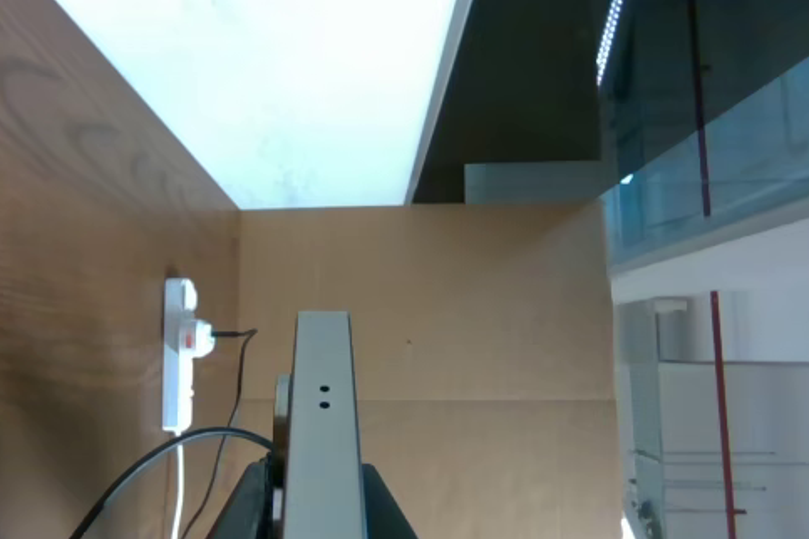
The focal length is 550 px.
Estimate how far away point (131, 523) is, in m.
0.630
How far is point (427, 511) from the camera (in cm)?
107.3
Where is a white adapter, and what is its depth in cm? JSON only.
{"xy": [188, 332], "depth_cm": 72.4}
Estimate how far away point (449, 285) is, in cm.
113.0
